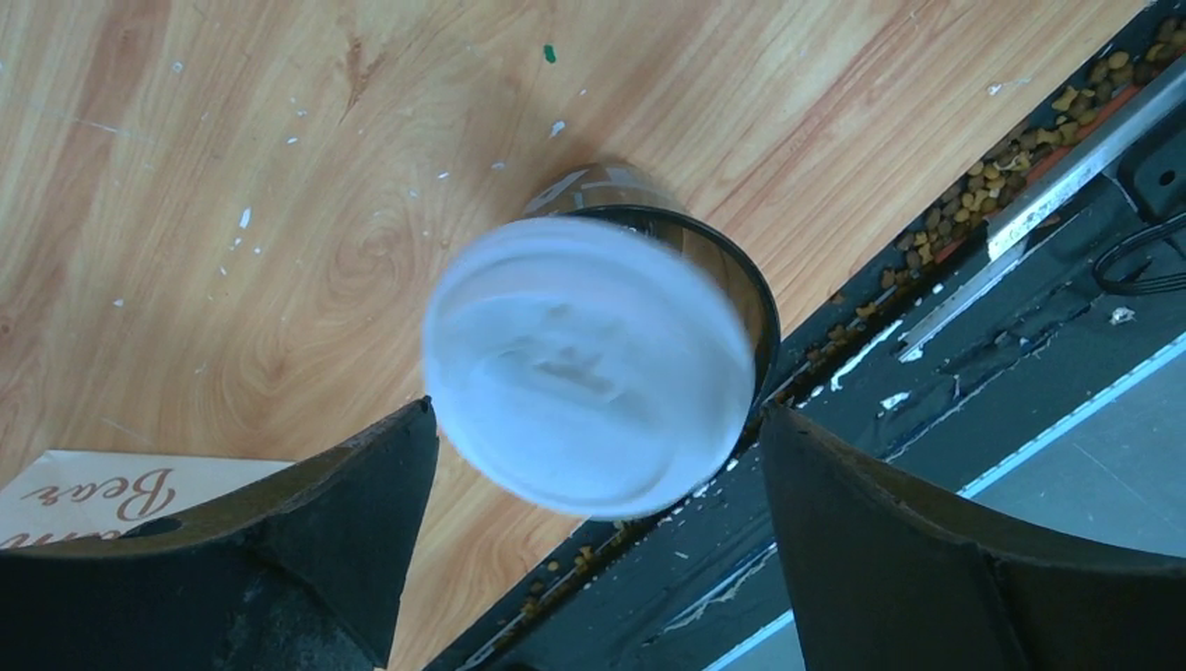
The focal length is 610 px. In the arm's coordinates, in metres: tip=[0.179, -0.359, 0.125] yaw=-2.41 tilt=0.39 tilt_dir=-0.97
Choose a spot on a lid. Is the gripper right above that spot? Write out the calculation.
Lid: at (590, 357)
Spot straight below the gripper: (598, 412)
Error right in the image ≈ -0.003 m
Error up in the image ≈ 0.025 m
Image right, in the arm's axes = (cos(yaw), sin(yaw)) = (cos(-2.41), sin(-2.41)) = (-0.744, -0.668)
Image up, in the arm's axes = (-sin(yaw), cos(yaw)) = (0.668, -0.744)
Move = error right * image right + error up * image up = -0.003 * (-0.744, -0.668) + 0.025 * (0.668, -0.744) = (0.019, -0.017) m
Goal = tip + move = (0.179, -0.359) + (0.019, -0.017) = (0.198, -0.376) m
Length of the move = sqrt(0.019^2 + (-0.017)^2) = 0.025 m
Lined up (within 0.02 m)? 0.025 >= 0.02, so no
